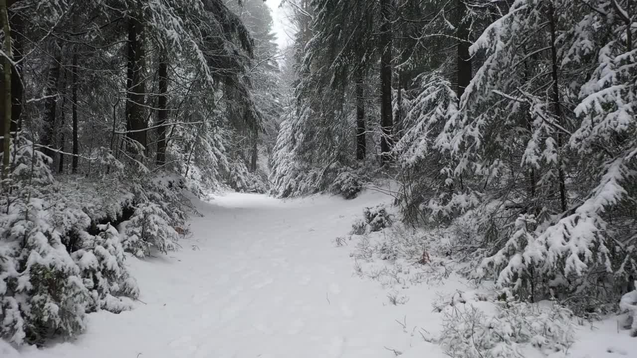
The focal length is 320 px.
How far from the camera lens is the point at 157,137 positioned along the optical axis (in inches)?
371

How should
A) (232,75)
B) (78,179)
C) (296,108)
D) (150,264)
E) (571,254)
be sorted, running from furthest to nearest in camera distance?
(296,108) → (232,75) → (78,179) → (150,264) → (571,254)

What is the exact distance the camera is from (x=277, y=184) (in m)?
19.4

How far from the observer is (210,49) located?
10.2m

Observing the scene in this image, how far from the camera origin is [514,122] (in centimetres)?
381

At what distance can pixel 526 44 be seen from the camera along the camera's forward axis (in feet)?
13.1

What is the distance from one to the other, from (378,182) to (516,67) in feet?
24.0

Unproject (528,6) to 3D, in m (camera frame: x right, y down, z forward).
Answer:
(2.28, -1.87, 3.47)

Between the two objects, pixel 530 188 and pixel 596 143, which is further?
pixel 530 188

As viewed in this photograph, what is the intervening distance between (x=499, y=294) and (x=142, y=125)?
776 cm

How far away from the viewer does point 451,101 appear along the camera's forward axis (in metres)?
6.73

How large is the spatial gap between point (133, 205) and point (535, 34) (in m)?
6.45

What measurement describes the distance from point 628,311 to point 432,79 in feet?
18.4

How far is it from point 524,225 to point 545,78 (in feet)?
6.65

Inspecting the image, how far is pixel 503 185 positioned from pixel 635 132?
266cm

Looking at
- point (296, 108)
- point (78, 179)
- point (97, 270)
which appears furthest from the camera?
point (296, 108)

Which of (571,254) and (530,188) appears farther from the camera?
(530,188)

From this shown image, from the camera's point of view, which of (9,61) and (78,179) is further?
(78,179)

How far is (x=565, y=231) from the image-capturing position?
2773 mm

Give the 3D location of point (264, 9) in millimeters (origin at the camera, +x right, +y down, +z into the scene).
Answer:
(-5757, -18120, 34188)

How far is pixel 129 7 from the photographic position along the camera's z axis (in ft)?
21.7

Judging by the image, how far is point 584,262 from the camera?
2.75 metres

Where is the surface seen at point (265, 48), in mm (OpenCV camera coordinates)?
(-3663, -8944, 21953)
